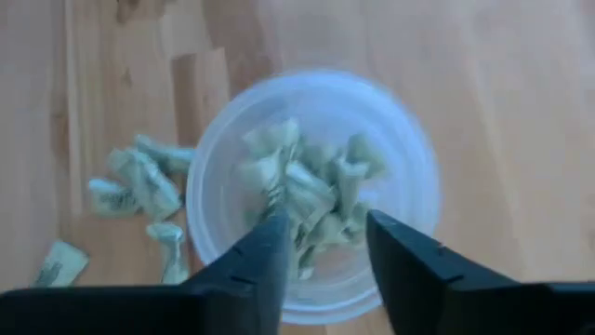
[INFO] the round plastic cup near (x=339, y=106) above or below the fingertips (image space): Above.
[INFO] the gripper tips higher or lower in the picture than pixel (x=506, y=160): Lower.
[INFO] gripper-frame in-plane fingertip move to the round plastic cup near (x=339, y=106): Right: 9 mm, up: 32 mm.
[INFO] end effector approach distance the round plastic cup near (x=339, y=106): 54 mm.
